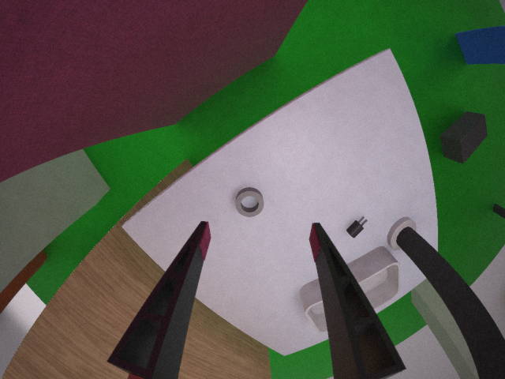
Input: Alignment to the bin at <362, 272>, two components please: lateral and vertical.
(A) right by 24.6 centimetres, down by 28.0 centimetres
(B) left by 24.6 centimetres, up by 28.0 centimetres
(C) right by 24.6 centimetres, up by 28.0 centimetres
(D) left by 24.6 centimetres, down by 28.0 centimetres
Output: A
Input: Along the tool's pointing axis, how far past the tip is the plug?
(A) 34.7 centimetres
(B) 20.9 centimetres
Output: B
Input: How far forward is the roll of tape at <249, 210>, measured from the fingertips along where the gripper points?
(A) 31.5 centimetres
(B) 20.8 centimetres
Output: B
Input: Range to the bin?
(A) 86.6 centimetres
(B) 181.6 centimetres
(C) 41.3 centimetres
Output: C
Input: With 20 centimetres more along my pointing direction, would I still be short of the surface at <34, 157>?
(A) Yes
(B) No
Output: B
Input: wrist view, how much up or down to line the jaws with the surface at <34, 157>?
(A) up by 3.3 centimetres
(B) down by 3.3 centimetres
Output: A
